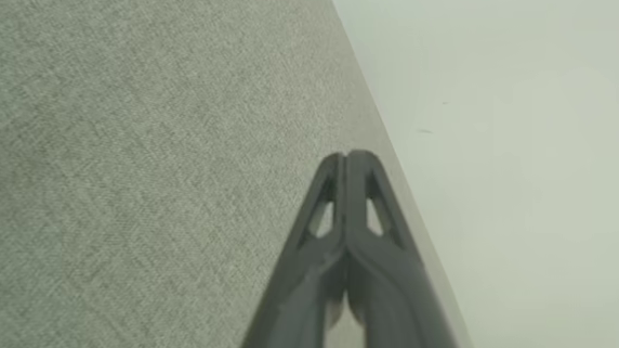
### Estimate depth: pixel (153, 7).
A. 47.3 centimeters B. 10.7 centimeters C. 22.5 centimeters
C.

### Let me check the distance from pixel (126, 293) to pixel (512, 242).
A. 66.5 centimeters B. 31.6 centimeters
A.

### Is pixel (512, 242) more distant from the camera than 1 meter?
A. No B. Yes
A.

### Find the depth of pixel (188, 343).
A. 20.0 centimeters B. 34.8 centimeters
A.

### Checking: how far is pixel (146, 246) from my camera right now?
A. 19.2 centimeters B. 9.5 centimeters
A.

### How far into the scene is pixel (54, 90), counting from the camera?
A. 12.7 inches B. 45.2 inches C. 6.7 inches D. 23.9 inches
C.

